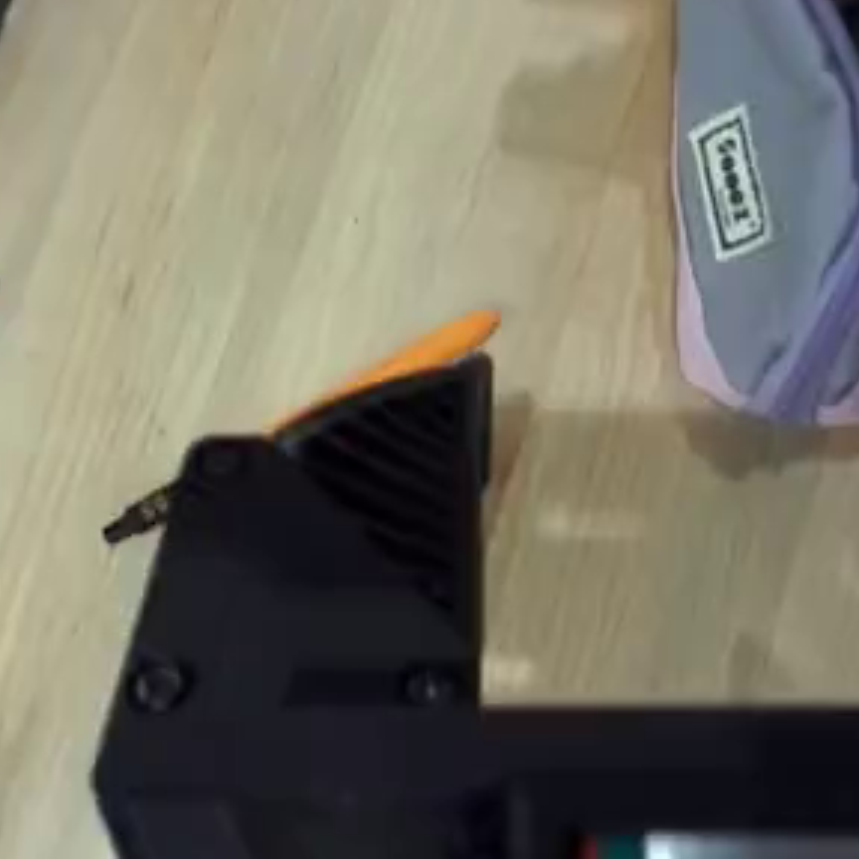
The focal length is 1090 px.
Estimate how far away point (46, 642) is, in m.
0.357
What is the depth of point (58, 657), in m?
0.356
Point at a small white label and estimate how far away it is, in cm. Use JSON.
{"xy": [723, 132], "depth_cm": 30.3}
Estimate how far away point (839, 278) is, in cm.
26.8
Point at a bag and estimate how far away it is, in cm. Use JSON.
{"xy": [821, 234], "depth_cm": 27.3}
